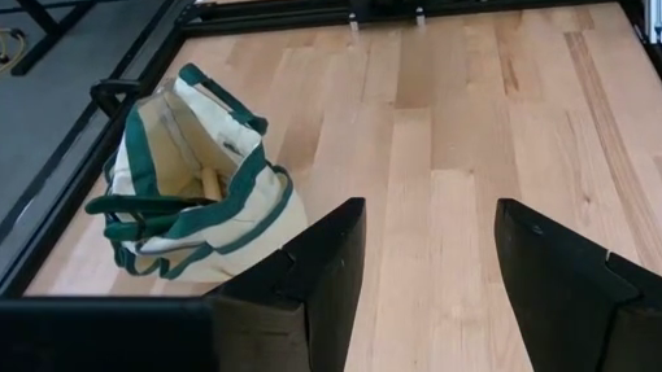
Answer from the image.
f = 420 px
jaw tip to the wooden handle at pixel <212, 189> distance: 34.4 cm
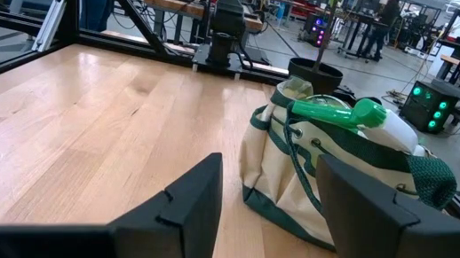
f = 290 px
jaw tip to the bag at pixel <286, 141> distance: 16.6 cm
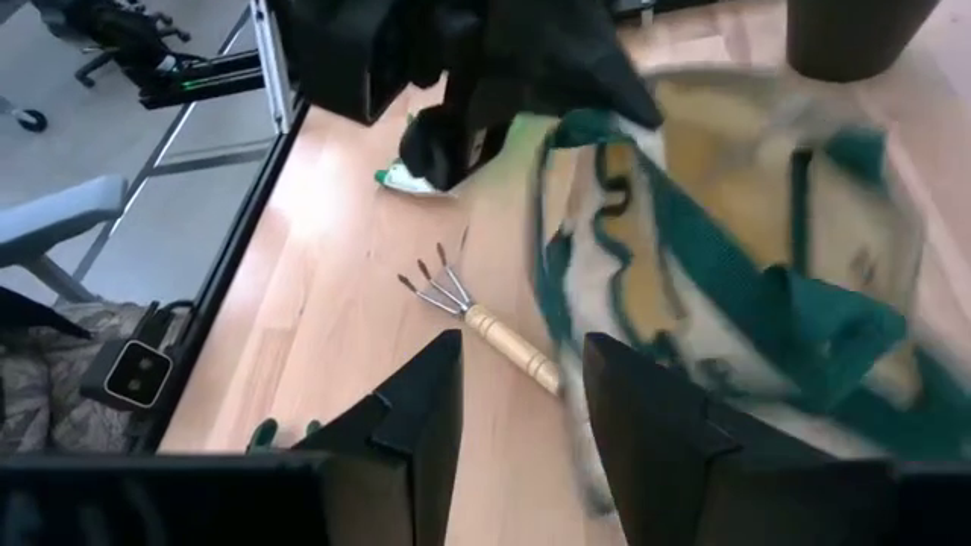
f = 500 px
jaw tip to the wooden handle at pixel <531, 361> distance: 23.0 cm
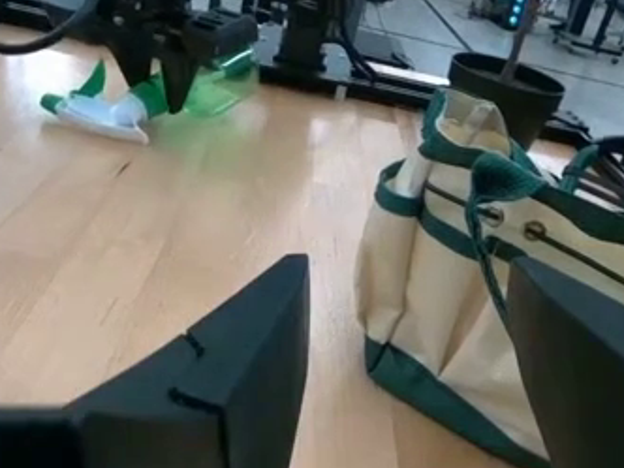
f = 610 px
jaw tip to the bag at pixel <468, 211> distance: 15.6 cm
